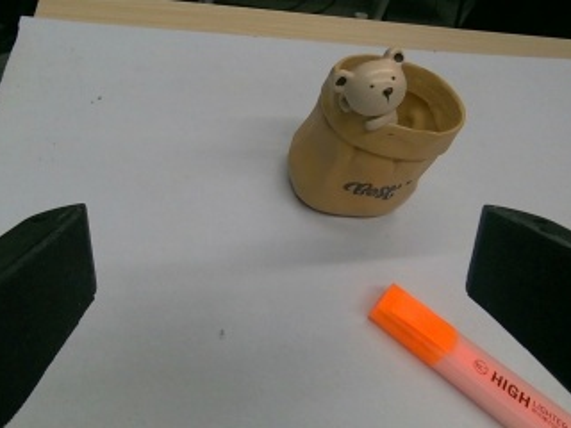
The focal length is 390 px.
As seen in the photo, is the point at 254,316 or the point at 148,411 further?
the point at 254,316

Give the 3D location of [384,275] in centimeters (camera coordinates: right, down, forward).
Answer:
(5.9, 3.7, 23.7)

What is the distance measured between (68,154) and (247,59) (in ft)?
0.590

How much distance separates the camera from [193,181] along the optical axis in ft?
0.808

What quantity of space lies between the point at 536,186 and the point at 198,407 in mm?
306

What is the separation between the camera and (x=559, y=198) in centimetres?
32.3

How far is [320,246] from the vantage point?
23.8 cm

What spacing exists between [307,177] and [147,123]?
0.122m

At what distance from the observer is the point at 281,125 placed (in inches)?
11.78

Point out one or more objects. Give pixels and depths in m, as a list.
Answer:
- little bear (372, 88): 0.182 m

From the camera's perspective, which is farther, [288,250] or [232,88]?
[232,88]

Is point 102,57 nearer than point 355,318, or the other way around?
point 355,318

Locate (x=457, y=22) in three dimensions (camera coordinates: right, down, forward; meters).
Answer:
(0.768, -0.861, 1.792)

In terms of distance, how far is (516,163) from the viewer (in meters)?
0.339

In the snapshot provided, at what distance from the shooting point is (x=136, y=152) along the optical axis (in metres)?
0.249

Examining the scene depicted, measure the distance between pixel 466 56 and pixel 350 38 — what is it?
0.419ft

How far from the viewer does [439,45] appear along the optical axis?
489 mm

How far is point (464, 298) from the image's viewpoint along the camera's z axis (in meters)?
0.241
